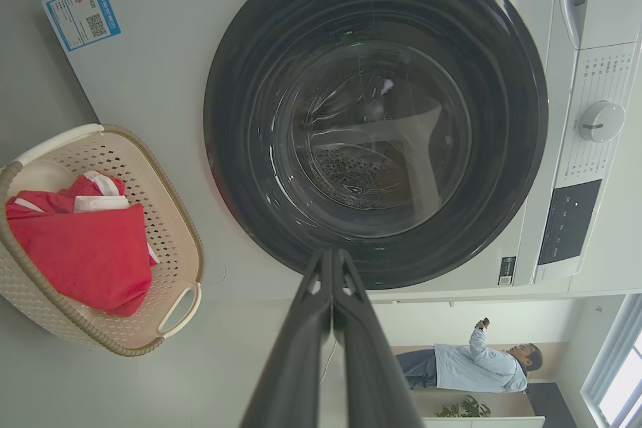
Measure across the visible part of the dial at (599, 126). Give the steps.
True size ≈ 4.2 cm
Endpoints: (594, 141), (608, 102)
Apparent size = sqrt((608 - 594)^2 + (141 - 102)^2) = 41 px
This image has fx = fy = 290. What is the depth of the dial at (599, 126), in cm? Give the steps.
Depth = focal length * true size / apparent size = 290 * 4.2 / 41 = 29.7 cm
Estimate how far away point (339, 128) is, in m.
0.37
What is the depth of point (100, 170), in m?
0.34
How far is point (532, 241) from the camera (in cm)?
39.7
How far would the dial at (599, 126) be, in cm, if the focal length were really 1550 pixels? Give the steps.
Depth = focal length * true size / apparent size = 1550 * 4.2 / 41 = 158.8 cm
